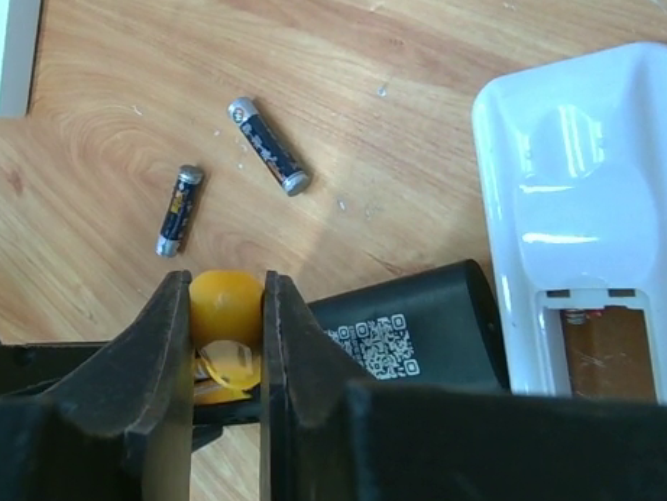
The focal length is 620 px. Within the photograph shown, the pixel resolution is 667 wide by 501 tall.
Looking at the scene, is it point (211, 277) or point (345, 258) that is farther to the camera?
point (345, 258)

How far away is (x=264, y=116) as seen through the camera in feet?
0.759

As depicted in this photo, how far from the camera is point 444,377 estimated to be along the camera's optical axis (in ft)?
0.628

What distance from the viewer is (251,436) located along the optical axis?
263mm

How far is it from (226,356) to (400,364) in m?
0.081

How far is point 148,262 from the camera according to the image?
0.285m

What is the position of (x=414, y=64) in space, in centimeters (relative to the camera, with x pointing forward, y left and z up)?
(19.5, -2.4, 5.7)

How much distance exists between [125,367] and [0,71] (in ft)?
0.932

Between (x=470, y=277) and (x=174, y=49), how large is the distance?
0.155 meters

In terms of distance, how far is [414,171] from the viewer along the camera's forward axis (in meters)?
0.202

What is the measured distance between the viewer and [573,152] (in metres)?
0.155

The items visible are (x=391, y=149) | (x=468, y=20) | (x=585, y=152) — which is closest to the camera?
(x=585, y=152)

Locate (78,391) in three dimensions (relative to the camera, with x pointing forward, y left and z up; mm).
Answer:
(76, 33, -18)

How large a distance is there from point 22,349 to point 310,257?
10.8 cm

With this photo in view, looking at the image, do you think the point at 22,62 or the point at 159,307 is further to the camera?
the point at 22,62

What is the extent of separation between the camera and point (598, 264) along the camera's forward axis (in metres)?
0.156

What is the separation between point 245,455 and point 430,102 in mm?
165

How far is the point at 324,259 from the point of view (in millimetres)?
227

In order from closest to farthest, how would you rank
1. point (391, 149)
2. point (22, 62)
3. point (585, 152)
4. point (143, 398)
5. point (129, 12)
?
point (143, 398) → point (585, 152) → point (391, 149) → point (129, 12) → point (22, 62)

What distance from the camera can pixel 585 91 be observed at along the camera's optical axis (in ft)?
0.502

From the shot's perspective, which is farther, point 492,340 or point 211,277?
point 492,340

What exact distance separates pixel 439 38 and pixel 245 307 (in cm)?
11.0

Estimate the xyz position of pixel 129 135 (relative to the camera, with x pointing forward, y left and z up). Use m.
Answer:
(0.278, 0.095, 0.054)
